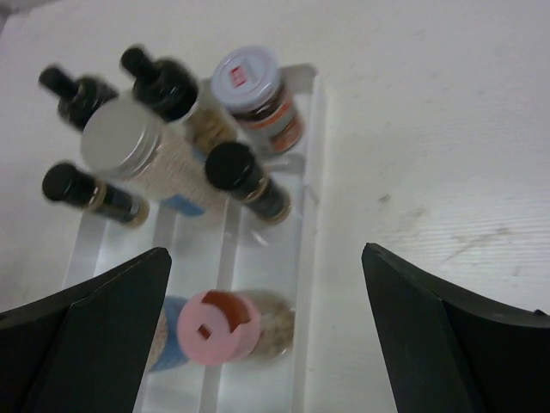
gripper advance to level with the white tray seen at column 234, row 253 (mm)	105
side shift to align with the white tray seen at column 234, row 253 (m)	0.037 left
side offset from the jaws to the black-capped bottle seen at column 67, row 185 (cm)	18.3 left
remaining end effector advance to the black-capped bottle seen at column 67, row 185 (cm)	13.1
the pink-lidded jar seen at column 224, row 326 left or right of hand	left
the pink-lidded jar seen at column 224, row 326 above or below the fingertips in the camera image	below
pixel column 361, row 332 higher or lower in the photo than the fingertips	lower
